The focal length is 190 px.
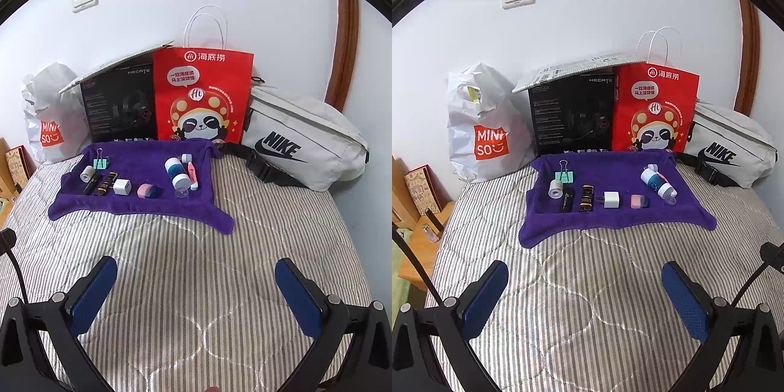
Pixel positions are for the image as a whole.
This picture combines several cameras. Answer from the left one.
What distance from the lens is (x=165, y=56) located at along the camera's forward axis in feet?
1.074

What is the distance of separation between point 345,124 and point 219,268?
1.304 ft

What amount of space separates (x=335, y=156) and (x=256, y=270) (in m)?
0.305

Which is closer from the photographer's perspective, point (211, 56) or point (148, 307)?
point (148, 307)

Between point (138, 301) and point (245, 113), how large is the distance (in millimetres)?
477

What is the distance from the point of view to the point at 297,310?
70 mm

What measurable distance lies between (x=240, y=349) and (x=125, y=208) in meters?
0.307

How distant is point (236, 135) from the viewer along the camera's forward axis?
484 mm

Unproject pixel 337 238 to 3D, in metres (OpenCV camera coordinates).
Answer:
(0.308, 0.088, 0.311)

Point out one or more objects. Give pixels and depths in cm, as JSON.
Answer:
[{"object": "pink tube", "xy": [192, 174], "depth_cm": 40.2}, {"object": "white-blue bottle", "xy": [176, 173], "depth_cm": 37.4}, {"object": "pink-blue case", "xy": [148, 191], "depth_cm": 35.4}, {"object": "grey Nike pouch", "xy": [301, 141], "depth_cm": 36.5}, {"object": "purple towel", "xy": [138, 205], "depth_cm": 32.4}, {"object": "white charger cube", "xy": [122, 186], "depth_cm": 35.5}]

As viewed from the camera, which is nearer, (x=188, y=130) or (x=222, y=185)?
(x=222, y=185)

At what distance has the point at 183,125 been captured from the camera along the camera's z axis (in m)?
0.454

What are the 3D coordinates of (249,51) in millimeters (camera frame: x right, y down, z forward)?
(149, -407, 387)

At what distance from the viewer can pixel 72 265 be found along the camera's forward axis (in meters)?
0.261

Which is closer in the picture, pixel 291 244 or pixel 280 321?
pixel 280 321

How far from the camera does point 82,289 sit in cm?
6.6

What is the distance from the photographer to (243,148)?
47.1 centimetres

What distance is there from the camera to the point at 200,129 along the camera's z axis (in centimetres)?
46.2
